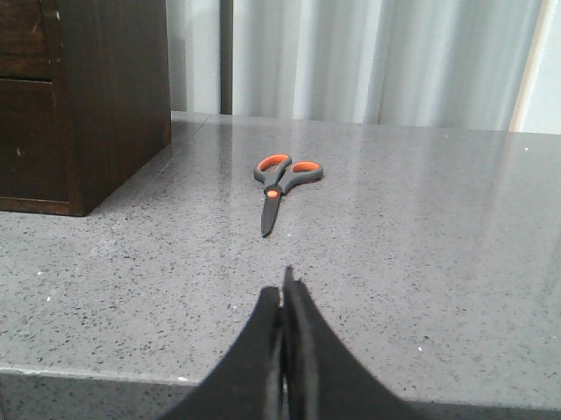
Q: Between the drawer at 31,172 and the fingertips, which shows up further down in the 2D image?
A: the fingertips
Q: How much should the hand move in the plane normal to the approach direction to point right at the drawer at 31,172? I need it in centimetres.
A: 20.6 centimetres left and 3.3 centimetres down
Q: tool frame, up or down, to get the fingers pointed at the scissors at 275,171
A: down
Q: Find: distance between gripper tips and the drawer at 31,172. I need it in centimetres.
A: 31.9 centimetres
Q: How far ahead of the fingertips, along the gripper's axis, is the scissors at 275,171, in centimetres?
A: 37.0 centimetres
